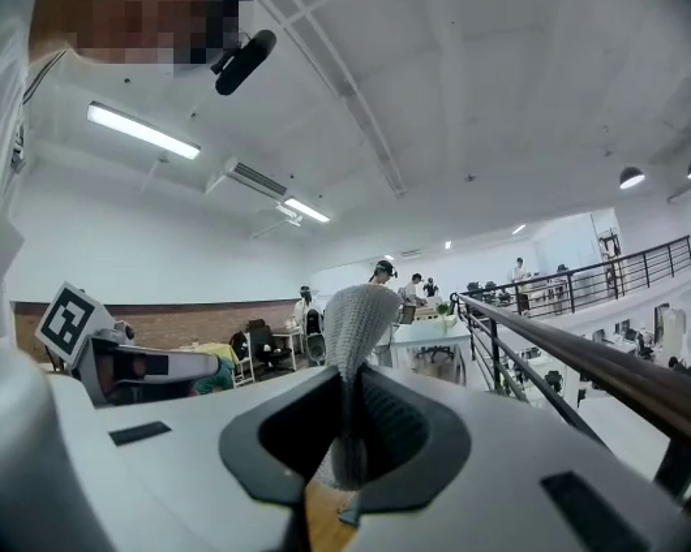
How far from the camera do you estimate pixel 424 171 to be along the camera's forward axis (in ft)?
10.908

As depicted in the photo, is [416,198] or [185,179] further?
[416,198]

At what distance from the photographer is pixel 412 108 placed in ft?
6.618

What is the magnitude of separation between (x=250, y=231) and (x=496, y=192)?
502.4 cm

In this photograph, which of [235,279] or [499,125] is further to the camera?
[235,279]

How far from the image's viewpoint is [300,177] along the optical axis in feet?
9.947

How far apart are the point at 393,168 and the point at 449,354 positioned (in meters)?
3.326

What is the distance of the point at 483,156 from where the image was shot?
2867mm

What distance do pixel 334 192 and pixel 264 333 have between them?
2980mm

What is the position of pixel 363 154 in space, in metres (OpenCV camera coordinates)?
(0.267, -1.858, 2.706)

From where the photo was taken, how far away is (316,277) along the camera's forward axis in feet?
17.162

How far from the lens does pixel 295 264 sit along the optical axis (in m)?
4.854

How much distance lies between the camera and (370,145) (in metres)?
2.406

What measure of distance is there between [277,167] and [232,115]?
105.8cm

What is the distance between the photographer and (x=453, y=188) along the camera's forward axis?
348.6cm

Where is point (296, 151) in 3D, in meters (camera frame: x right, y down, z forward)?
(-0.697, -1.765, 2.473)

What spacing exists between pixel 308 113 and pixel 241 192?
4.227 feet

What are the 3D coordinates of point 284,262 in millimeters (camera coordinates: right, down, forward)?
(-1440, -322, 4565)

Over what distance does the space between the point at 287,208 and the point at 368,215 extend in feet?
6.618

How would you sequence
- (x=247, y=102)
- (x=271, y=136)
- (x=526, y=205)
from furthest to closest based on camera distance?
1. (x=526, y=205)
2. (x=271, y=136)
3. (x=247, y=102)

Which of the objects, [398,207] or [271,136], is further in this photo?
[398,207]

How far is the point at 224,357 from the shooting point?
2.381 meters

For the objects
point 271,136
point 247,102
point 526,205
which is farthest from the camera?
point 526,205
